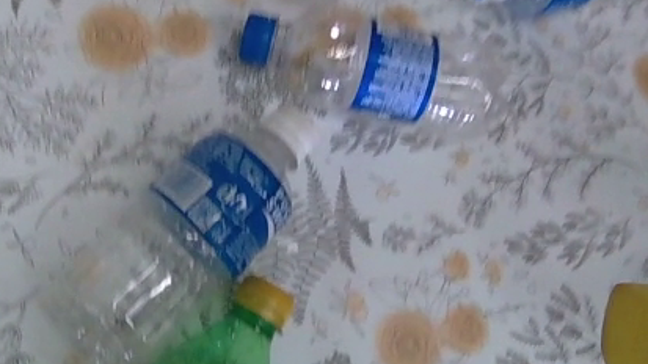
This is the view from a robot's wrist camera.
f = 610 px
Prompt: If the blue label at (402, 65) and the yellow cap at (259, 295) swapped places, would the blue label at (402, 65) end up farther right in the picture? Answer in JSON.
Response: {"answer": "no"}

Prompt: Would the left-right distance between the yellow cap at (259, 295) and the blue label at (402, 65) start shrinking if the yellow cap at (259, 295) rolled toward the left of the picture? Answer in JSON.
Response: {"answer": "no"}

Prompt: If a gradient fades the image to black at its bottom edge, which of the blue label at (402, 65) or the yellow cap at (259, 295) would be dimmed more? Answer in JSON.
Response: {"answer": "the yellow cap"}

